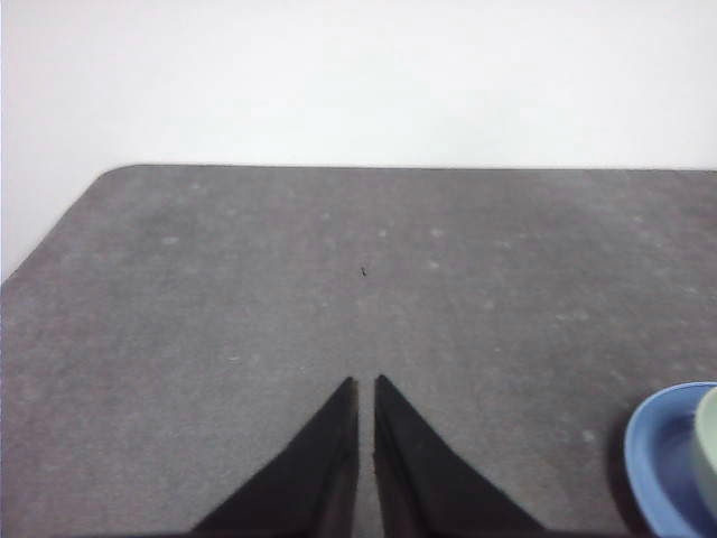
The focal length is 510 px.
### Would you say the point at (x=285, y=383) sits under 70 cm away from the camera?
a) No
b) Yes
b

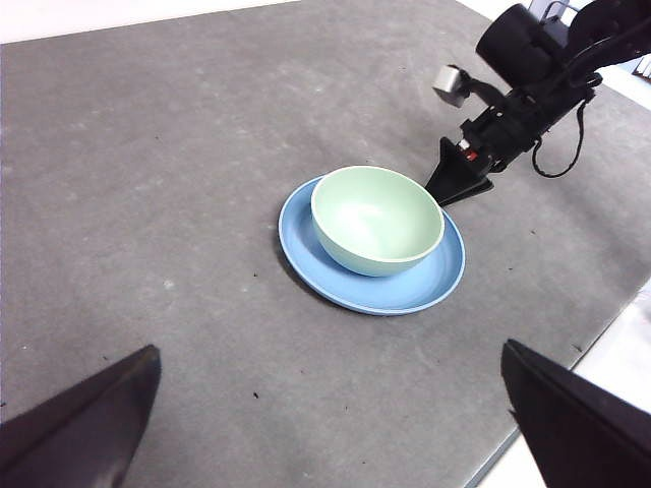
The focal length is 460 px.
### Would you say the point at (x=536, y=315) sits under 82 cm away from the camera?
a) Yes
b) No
a

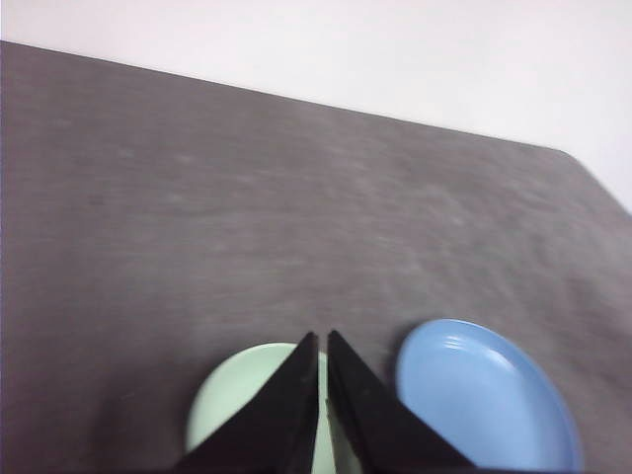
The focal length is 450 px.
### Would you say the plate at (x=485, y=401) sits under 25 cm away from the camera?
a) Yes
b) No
b

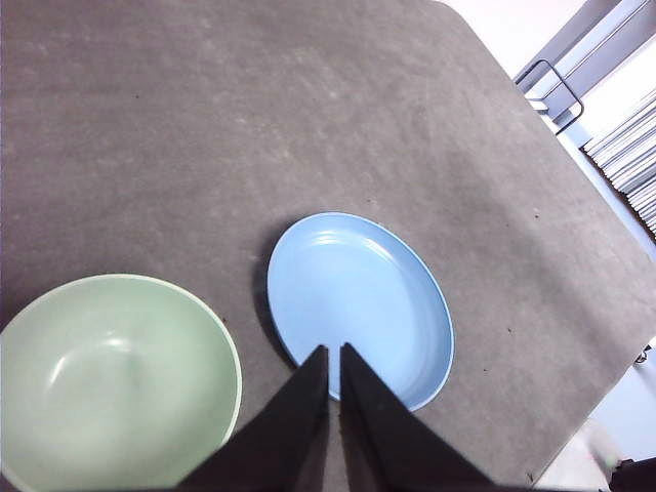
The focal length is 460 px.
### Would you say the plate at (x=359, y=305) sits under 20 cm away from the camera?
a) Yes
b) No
b

